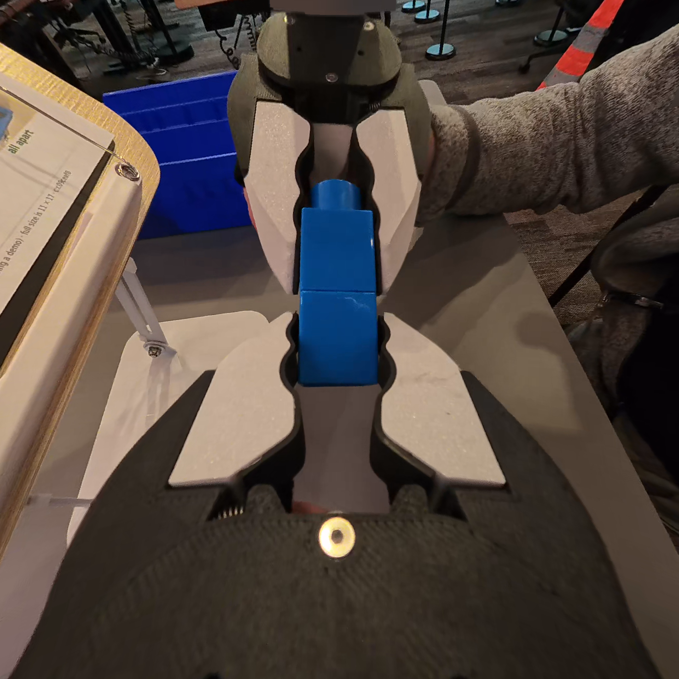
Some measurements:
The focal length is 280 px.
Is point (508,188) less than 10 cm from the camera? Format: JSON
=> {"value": false}
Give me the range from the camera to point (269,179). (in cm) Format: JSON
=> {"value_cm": 12.7}
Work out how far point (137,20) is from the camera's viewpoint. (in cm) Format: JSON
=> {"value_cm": 326.1}
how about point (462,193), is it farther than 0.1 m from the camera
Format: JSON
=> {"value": true}
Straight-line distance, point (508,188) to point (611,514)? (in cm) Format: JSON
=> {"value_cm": 29.9}
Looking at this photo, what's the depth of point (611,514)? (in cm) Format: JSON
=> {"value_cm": 20.8}
